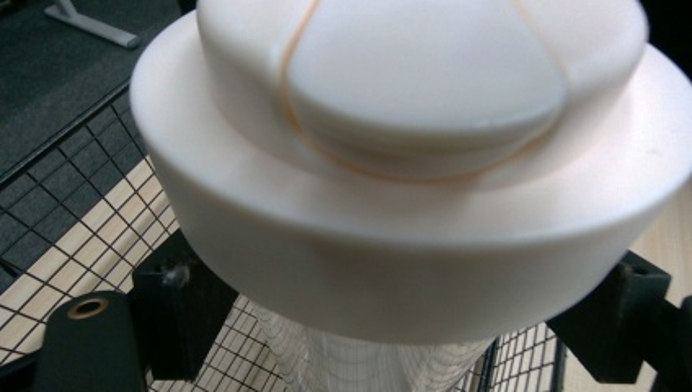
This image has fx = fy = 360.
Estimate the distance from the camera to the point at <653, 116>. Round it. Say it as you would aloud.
Two inches
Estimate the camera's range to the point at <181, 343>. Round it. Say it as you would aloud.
Three inches
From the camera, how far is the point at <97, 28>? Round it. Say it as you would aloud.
Sixty inches
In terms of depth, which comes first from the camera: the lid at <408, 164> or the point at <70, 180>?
The lid at <408, 164>
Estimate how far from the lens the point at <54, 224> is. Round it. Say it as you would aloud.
Forty inches
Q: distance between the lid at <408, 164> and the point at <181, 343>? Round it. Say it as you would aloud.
Two inches
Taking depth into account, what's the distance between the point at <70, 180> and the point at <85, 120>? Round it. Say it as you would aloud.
Forty-nine inches
